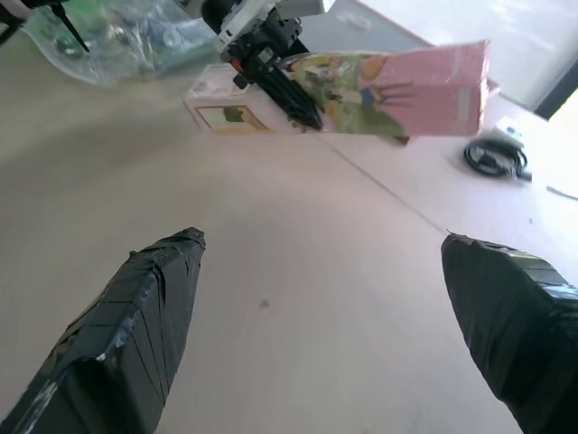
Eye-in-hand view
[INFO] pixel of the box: x=406, y=90
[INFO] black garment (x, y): Can't see any black garment
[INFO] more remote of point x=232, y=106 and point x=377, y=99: Point x=232, y=106
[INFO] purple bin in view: N
